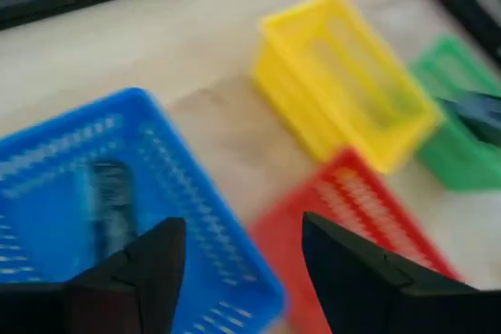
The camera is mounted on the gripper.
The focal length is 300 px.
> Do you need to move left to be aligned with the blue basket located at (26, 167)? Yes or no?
Yes
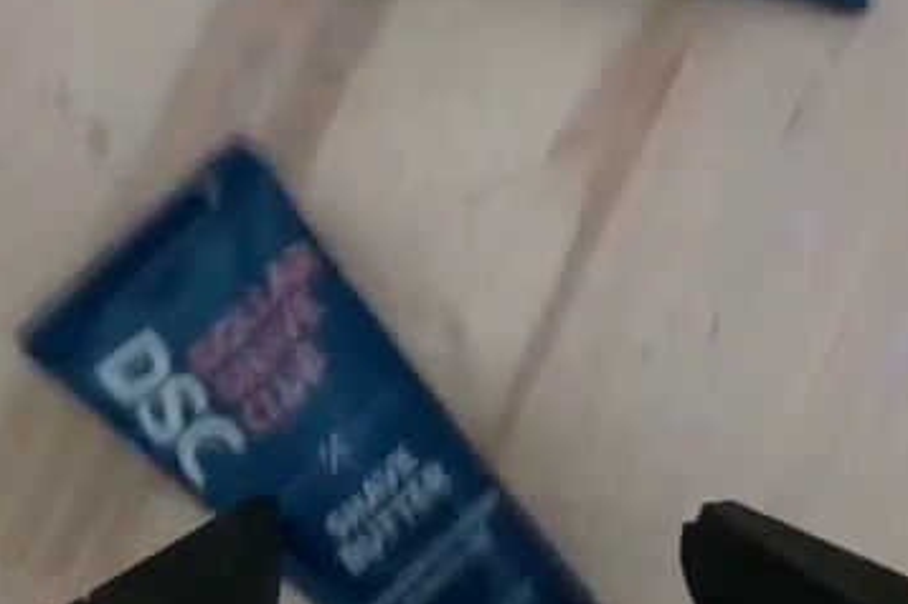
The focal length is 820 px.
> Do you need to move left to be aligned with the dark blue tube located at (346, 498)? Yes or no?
Yes
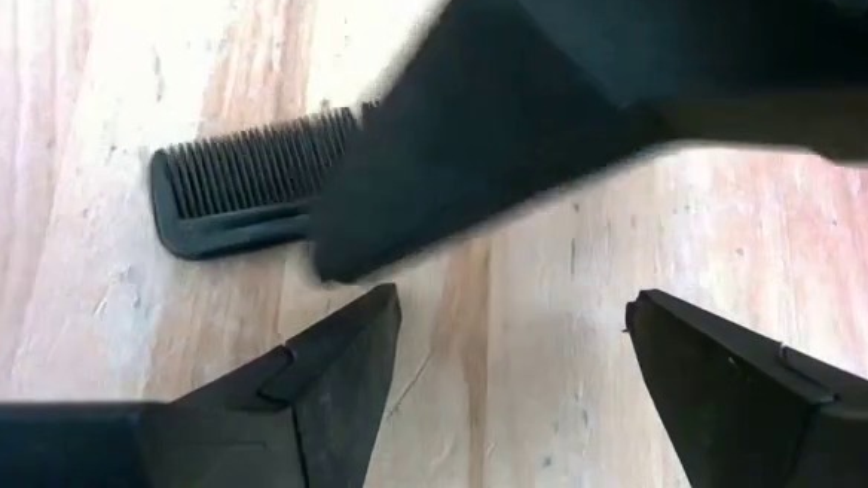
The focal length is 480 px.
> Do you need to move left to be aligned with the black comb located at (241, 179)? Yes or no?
Yes
